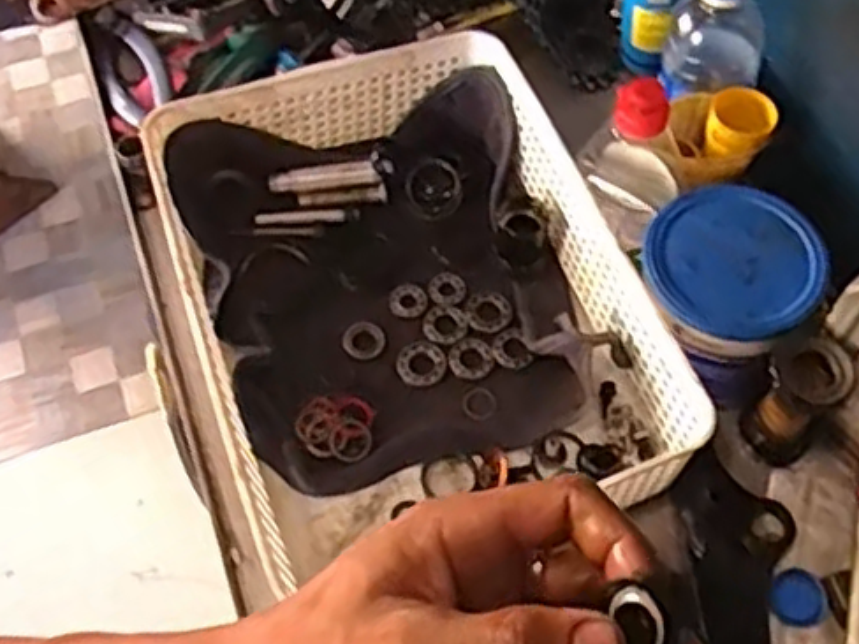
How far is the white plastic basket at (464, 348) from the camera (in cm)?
61.9
